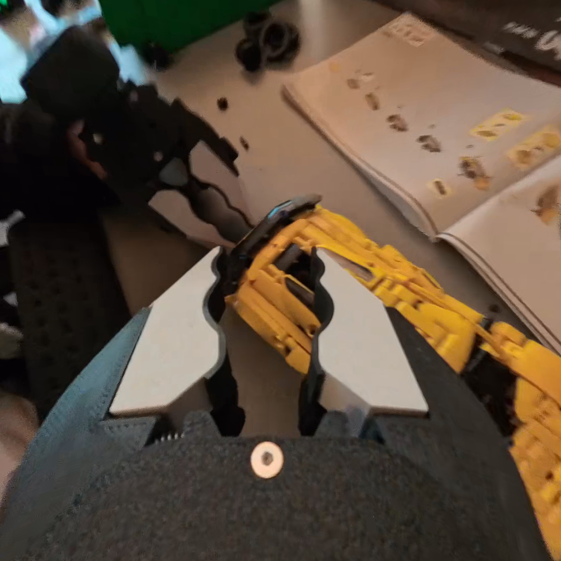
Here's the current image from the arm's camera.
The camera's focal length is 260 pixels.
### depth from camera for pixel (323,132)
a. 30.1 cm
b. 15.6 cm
a

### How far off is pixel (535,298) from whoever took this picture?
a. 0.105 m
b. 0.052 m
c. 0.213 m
c

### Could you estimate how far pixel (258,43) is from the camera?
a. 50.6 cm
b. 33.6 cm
b

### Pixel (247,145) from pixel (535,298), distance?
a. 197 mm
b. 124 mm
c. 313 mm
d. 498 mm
c

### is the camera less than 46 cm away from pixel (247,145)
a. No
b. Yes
b

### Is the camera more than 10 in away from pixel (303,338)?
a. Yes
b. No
b

